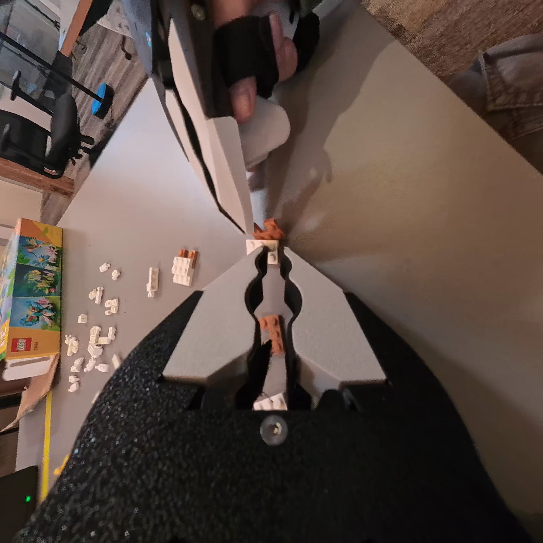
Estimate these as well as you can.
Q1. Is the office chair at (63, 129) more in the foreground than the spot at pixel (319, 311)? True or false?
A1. false

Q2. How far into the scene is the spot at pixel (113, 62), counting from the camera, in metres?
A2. 2.741

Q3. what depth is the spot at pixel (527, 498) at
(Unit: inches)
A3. 3.1

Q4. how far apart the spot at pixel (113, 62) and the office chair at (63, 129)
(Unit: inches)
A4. 72.5

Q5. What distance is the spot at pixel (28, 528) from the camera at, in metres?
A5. 0.041

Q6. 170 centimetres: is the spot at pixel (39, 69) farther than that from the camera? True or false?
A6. true

